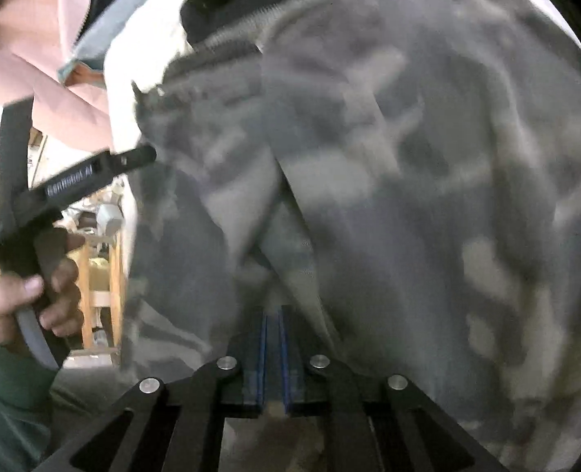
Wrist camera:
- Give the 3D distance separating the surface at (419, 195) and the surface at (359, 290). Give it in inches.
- around 1.9 inches
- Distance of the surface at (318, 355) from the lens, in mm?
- around 81 millimetres
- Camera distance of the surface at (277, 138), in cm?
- around 12.7 centimetres
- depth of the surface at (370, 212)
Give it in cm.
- around 10.4 centimetres
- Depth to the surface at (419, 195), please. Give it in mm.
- around 97 millimetres
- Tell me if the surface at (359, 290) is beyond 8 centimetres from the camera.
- yes
